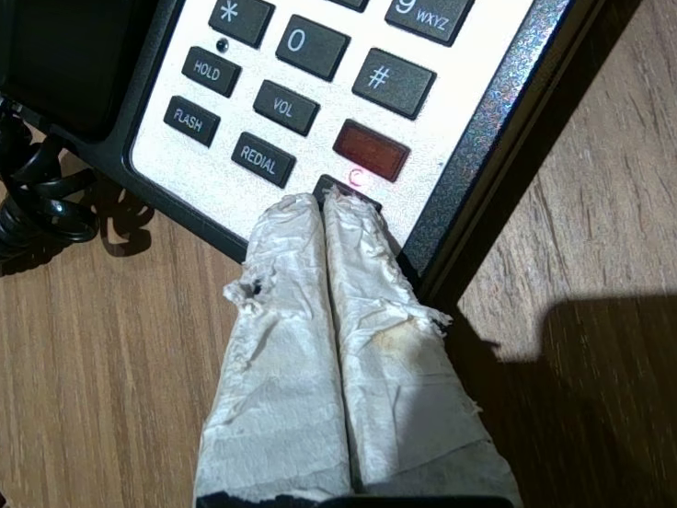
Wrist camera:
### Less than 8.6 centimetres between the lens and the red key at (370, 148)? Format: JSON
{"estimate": false}

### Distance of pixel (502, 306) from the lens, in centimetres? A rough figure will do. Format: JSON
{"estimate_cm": 14}

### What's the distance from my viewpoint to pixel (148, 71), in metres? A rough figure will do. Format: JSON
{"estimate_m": 0.14}

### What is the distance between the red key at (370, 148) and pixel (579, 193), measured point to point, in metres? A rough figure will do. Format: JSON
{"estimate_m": 0.05}

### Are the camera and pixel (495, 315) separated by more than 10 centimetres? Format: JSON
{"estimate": true}

